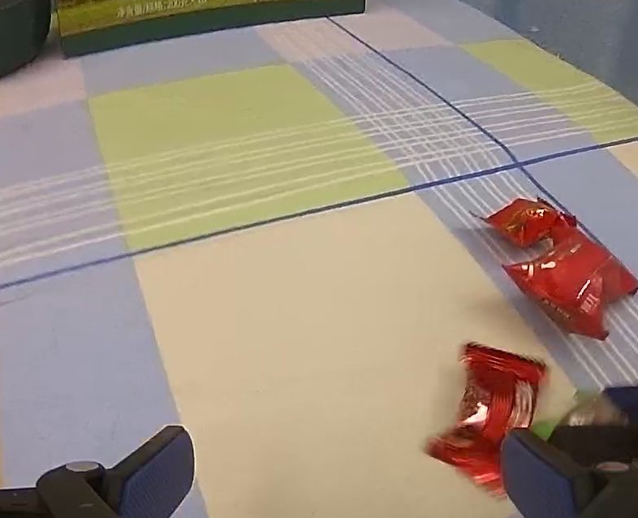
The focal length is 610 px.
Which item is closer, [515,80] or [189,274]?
[189,274]

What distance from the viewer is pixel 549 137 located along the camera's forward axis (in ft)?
1.197

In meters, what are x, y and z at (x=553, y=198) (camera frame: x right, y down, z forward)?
(0.129, -0.034, 0.316)

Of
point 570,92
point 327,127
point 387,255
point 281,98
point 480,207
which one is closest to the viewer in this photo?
point 387,255

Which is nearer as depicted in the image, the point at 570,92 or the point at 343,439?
the point at 343,439

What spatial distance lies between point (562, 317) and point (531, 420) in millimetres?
48

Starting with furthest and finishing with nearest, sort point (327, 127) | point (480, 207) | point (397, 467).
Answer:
point (327, 127) → point (480, 207) → point (397, 467)

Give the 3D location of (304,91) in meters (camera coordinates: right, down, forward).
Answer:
(-0.010, -0.112, 0.395)

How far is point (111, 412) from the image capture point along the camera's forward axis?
0.671 feet

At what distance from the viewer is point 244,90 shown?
0.394 m

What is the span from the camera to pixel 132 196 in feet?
0.985

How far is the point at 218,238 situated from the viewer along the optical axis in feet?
0.911

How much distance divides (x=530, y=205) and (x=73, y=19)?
14.40 inches

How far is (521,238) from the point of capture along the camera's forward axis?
267mm

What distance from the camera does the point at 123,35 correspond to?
1.475 feet

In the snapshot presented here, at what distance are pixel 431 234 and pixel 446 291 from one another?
0.039m

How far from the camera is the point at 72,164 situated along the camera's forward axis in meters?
0.322

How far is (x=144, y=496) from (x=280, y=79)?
1.135ft

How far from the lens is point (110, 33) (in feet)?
1.457

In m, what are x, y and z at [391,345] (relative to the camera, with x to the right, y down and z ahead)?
(0.028, 0.033, 0.234)

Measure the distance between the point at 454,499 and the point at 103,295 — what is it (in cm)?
16.2

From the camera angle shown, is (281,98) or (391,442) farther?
(281,98)

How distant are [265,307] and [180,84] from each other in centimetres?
21.9
